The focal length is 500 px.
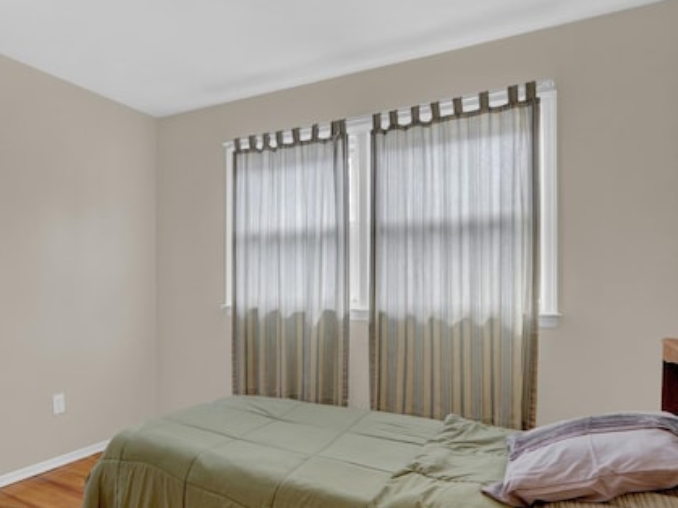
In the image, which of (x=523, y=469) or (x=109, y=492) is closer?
(x=523, y=469)

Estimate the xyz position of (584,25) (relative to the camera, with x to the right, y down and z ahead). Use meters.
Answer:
(1.19, -1.12, 2.73)

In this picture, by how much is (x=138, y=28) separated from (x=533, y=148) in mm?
2117

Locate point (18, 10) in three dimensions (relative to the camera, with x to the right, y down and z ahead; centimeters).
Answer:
(-156, -118, 229)

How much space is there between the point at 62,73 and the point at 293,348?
2293mm

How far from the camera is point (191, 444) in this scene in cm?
193

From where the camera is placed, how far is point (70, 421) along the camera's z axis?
3051mm

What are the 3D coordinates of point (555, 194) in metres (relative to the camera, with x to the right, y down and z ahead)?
(1.08, -0.29, 2.75)

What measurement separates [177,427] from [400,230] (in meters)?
1.66

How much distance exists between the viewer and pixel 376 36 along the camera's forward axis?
2.78 meters

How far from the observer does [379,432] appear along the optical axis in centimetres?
221

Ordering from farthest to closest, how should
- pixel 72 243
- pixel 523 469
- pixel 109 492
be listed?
pixel 72 243 > pixel 109 492 > pixel 523 469

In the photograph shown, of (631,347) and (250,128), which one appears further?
(250,128)

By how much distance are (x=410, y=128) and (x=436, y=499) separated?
2069 millimetres

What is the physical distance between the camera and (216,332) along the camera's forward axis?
3.56 meters

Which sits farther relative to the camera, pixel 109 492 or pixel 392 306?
pixel 392 306

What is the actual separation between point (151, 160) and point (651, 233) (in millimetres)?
3238

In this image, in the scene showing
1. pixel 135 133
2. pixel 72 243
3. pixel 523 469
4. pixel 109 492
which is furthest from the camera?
pixel 135 133

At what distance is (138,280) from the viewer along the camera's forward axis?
12.0 ft

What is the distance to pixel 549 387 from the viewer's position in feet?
8.92

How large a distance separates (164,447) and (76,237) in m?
1.86

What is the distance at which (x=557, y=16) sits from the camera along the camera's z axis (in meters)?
2.70

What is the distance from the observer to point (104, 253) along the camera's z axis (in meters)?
3.36
